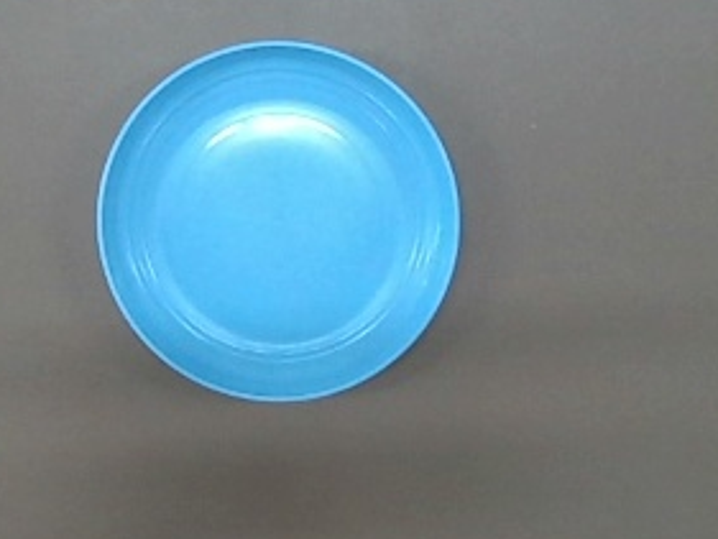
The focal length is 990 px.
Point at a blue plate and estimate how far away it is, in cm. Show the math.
Pixel: (279, 223)
Endpoints: (98, 222), (461, 222)
Size in the image = 461 - 98 = 363 px
Physical size ≈ 19.9 cm
Distance = focal length · physical size / size in the image = 990 · 19.9 / 363 = 54.3 cm
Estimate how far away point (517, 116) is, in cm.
55.3
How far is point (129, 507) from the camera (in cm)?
59.4
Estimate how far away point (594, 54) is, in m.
0.547
